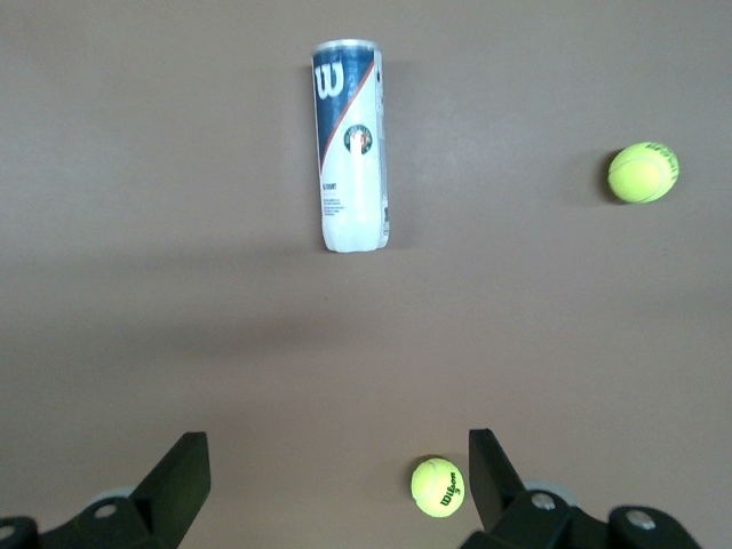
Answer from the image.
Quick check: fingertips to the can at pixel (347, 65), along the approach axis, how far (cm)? around 29.9 cm
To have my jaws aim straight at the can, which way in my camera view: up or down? up
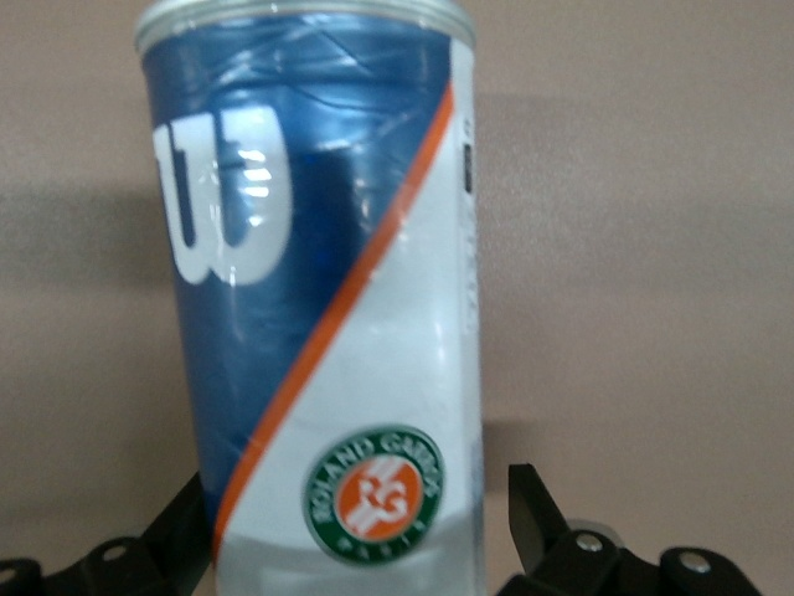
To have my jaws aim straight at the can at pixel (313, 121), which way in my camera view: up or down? up
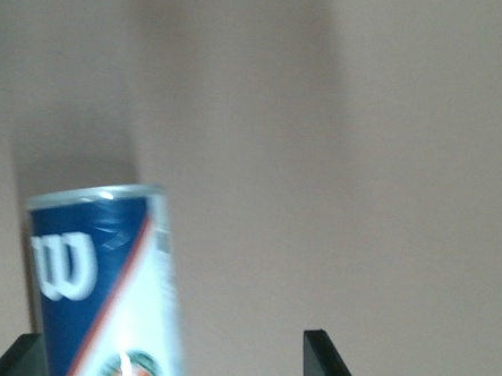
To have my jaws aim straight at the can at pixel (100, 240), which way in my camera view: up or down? up
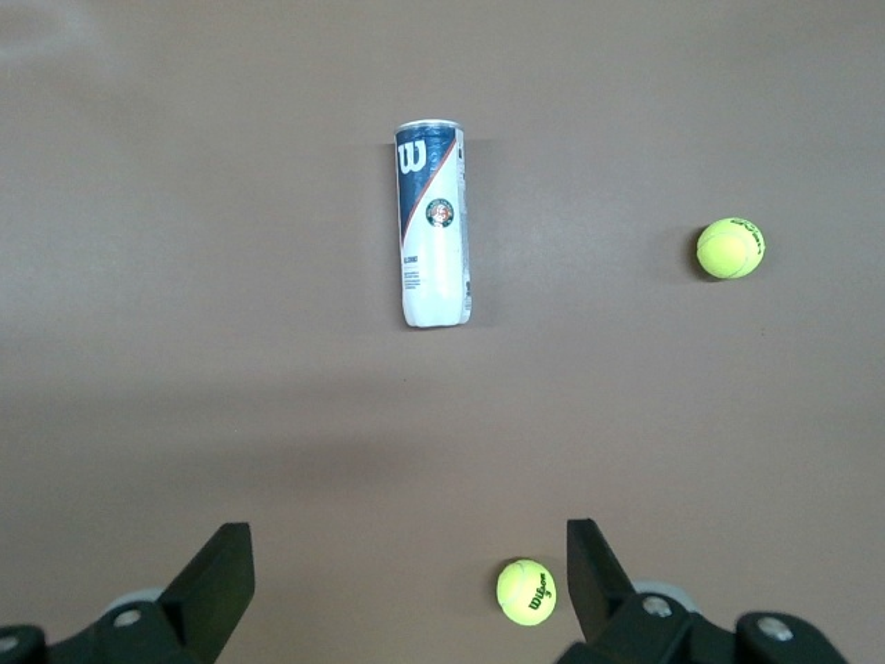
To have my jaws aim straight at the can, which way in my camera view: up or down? up
